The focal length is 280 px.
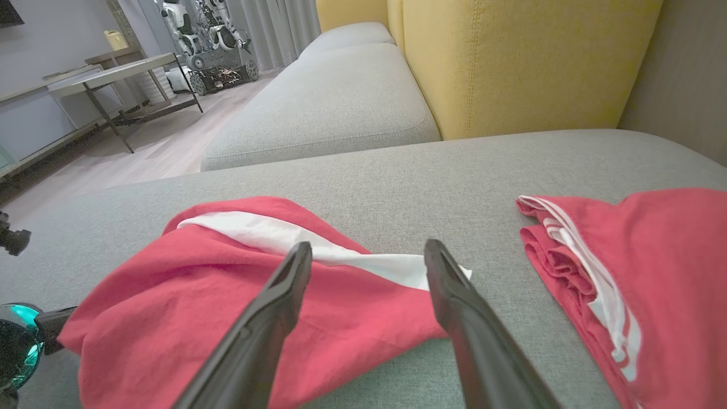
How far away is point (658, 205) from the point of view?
21.3 centimetres

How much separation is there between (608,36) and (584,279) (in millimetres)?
453

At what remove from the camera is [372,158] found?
40.4cm

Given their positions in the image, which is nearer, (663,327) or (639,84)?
(663,327)

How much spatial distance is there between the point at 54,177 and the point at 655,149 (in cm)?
283.2

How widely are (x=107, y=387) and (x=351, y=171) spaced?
0.306 meters

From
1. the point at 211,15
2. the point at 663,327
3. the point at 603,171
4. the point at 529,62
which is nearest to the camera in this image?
the point at 663,327

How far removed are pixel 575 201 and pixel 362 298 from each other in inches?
7.93

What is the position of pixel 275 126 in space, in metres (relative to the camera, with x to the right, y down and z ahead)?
(-0.203, -0.230, 0.640)

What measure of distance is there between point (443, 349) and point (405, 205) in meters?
0.152

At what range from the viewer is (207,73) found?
2.863 metres

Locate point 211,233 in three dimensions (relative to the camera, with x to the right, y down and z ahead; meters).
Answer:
(-0.110, 0.005, 0.200)

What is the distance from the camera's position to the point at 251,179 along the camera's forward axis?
1.326ft

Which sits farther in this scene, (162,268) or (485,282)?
(485,282)

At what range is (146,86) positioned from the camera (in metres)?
2.805

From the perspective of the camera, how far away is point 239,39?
114.54 inches

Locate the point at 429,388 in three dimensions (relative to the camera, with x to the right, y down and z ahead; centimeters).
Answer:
(4.0, 9.9, 16.9)

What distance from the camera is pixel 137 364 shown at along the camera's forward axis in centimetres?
14.5

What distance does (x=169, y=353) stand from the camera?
146mm

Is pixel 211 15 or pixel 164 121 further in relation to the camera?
pixel 211 15

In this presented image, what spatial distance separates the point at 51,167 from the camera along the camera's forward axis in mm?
1964

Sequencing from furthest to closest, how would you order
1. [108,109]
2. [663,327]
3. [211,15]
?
[211,15]
[108,109]
[663,327]

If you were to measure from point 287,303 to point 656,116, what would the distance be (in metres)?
0.657
